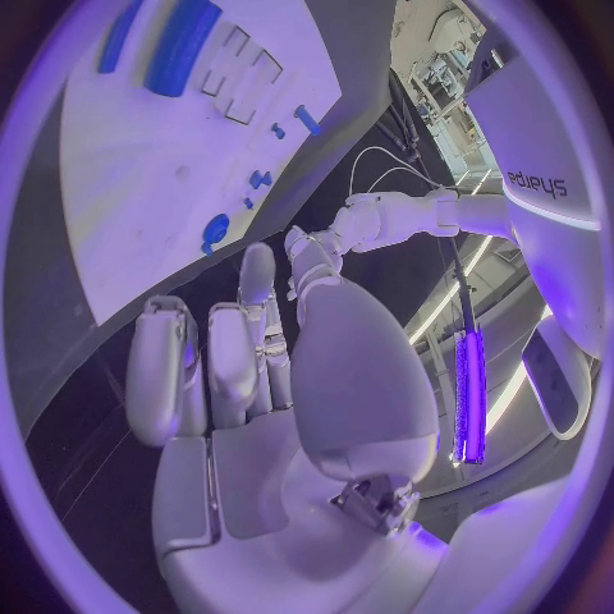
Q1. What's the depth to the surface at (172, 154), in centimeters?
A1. Depth: 12.1cm.

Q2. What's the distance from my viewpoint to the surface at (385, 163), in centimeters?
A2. The surface at (385, 163) sits about 59.3cm away.

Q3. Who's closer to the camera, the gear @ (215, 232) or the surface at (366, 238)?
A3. The gear @ (215, 232) is closest.

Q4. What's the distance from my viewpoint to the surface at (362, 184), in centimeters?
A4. It's about 66.4cm away.

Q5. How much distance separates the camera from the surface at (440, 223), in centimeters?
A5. The depth is 37.3cm.

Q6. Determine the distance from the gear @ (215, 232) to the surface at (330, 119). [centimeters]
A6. Somewhere around 32.2cm.

